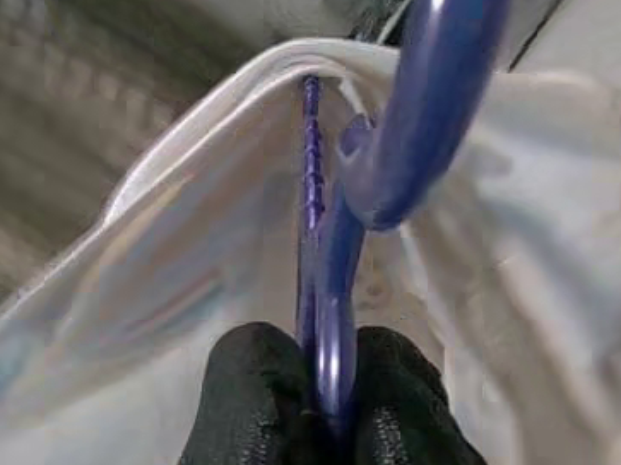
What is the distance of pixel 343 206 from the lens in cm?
7.6

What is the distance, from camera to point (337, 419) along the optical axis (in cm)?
7.5

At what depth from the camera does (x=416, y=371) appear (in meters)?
0.078

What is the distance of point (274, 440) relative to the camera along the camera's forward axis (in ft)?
0.212

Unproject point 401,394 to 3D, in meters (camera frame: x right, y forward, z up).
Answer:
(0.010, 0.073, -0.017)

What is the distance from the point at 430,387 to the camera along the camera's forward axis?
7.7cm

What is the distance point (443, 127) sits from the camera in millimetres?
56

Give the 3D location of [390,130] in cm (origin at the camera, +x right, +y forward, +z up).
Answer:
(0.6, 5.8, 0.8)

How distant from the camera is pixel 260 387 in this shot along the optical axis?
0.233 ft

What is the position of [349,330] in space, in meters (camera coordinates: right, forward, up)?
(0.005, 0.081, -0.012)

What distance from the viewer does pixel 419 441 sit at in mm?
67

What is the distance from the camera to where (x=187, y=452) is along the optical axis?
0.068m
